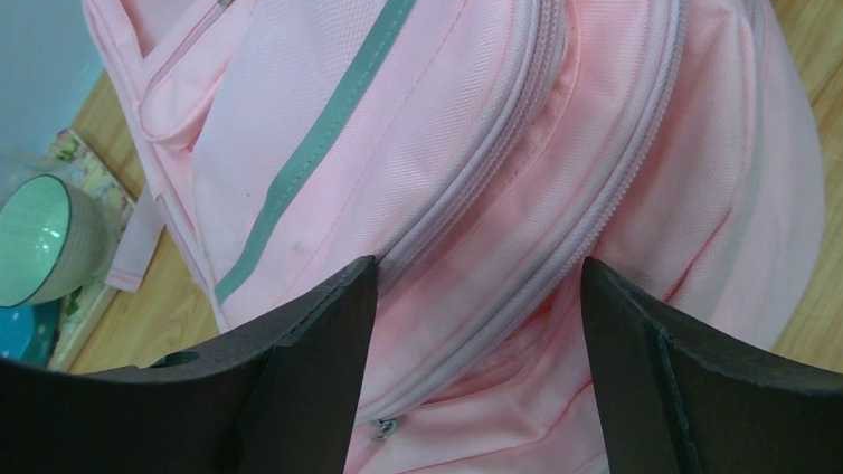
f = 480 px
1. Checking alignment with the pink fabric at <633, 149>: does the arm go left or right?
Right.
2. how far do I still have to push forward to be even with the pink fabric at <633, 149>
8 millimeters.
